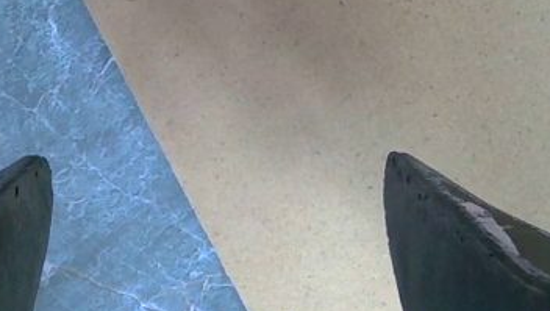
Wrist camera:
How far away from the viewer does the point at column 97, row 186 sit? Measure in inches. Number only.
8.4
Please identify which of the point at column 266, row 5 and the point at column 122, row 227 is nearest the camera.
point at column 266, row 5
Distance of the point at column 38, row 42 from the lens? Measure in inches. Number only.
7.5
